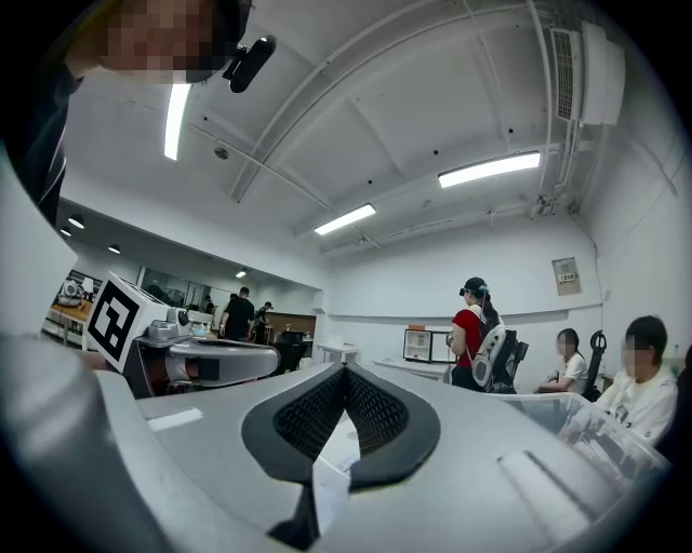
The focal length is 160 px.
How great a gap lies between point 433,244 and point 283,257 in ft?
10.26

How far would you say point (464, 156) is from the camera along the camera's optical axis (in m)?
1.50

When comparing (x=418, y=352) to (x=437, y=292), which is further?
(x=437, y=292)

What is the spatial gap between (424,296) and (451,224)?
1.39 m

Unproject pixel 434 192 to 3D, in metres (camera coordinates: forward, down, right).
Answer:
(2.217, -1.396, 1.385)

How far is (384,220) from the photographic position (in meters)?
3.09

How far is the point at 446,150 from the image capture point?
1.59m

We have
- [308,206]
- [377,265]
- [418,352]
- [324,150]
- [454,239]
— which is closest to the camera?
[324,150]

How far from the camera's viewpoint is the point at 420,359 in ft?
7.07

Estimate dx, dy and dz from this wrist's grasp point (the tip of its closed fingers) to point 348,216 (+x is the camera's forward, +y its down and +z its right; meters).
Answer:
(2.235, -1.016, 0.040)

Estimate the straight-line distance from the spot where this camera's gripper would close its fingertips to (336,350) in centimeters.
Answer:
321.2

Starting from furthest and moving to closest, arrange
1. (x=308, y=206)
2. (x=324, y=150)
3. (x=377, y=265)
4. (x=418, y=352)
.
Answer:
(x=377, y=265) → (x=308, y=206) → (x=418, y=352) → (x=324, y=150)

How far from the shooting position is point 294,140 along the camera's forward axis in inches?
65.04

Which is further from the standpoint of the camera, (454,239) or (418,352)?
(454,239)

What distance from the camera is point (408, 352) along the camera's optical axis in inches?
91.19

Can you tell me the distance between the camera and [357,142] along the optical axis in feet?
5.75

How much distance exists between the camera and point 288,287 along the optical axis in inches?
226.90

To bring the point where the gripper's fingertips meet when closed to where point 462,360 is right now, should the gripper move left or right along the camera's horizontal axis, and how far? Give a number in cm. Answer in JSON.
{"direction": "right", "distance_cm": 85.2}

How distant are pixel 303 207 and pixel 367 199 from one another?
1395 millimetres

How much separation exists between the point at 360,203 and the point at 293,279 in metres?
2.22

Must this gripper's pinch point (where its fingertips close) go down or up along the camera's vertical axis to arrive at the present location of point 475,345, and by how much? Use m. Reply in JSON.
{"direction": "down", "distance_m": 0.391}

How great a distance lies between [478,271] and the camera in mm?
2214

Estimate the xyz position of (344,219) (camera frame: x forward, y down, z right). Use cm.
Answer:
(242.5, -94.4, -3.3)

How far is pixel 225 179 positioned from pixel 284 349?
3143mm

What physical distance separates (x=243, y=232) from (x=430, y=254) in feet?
12.00

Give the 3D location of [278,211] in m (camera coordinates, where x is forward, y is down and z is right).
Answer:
(3.219, -1.509, -1.469)

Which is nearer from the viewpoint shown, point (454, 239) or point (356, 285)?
point (454, 239)
